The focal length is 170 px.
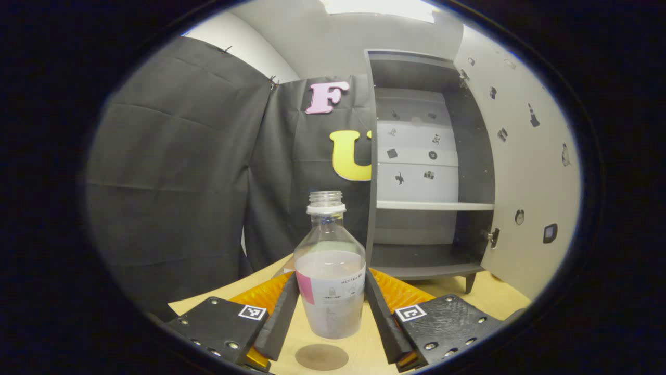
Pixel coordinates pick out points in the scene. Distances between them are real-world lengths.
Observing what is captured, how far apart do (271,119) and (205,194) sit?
0.724 meters

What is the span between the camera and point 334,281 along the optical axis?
0.330 feet

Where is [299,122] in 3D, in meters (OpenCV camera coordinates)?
(-0.220, -0.496, 1.004)

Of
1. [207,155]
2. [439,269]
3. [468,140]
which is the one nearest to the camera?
[439,269]

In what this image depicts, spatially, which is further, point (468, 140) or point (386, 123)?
point (386, 123)

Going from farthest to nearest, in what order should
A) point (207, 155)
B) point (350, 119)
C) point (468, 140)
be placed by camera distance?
point (350, 119) > point (207, 155) > point (468, 140)

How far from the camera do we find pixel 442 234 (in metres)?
0.570

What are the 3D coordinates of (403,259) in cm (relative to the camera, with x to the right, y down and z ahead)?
(22.5, 25.5, 45.1)

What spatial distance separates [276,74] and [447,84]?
2.188 meters

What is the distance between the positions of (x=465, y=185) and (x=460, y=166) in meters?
0.104

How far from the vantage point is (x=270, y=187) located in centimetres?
98.2

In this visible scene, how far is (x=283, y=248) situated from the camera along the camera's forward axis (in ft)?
3.150

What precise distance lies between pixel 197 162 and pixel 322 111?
831mm

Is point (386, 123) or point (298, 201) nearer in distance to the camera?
point (386, 123)

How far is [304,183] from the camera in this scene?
94.3 cm

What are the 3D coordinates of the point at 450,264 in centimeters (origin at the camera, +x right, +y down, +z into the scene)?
(35.2, 25.7, 35.4)

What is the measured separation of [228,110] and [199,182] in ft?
1.754

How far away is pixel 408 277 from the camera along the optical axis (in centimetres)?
33.6

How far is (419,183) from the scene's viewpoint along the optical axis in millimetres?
636

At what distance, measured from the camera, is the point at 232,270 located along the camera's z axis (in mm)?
780

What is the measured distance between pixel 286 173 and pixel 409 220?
73.7 cm

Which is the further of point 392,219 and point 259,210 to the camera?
point 259,210

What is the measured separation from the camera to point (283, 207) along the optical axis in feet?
3.178
